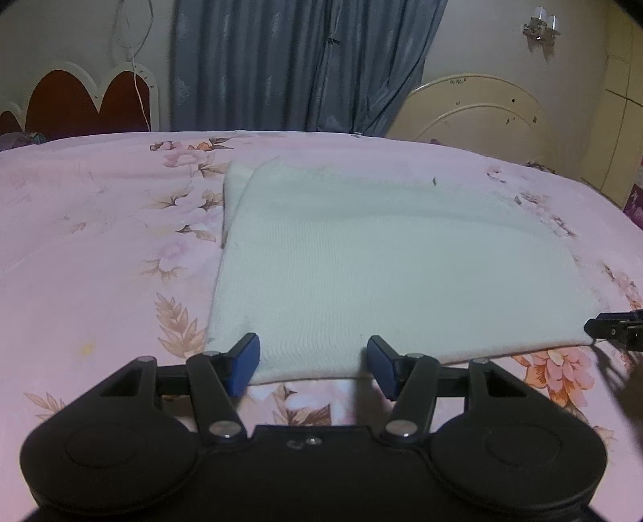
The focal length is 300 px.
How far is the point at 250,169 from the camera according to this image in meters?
0.333

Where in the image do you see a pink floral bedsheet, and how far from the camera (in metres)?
(88, 241), 0.205 metres

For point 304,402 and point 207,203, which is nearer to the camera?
point 304,402

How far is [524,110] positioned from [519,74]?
272 millimetres

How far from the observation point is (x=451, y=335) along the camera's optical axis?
16.4 centimetres

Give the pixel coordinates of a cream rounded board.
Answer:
(478,108)

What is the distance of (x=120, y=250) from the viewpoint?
20.3 centimetres

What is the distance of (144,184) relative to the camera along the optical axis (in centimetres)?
29.1

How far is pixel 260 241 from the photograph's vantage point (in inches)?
7.82

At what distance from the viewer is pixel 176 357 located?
14.1 centimetres

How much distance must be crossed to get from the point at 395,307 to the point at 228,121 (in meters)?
1.549

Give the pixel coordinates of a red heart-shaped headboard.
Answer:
[80,102]

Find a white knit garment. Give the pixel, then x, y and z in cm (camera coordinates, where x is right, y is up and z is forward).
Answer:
(381, 261), at (4.7, 0.8, 20.6)

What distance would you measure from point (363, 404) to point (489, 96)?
2.079 m

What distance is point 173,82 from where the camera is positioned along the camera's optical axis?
1.205 metres

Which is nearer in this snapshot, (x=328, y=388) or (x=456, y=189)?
(x=328, y=388)

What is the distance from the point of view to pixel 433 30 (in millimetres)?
1174

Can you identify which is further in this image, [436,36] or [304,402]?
[436,36]

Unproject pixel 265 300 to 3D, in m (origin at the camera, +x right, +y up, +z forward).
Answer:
(-0.027, -0.016, 0.163)

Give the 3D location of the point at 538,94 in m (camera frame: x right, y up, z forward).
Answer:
(1.612, 1.284, 1.404)

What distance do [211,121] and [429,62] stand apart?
1.277 meters
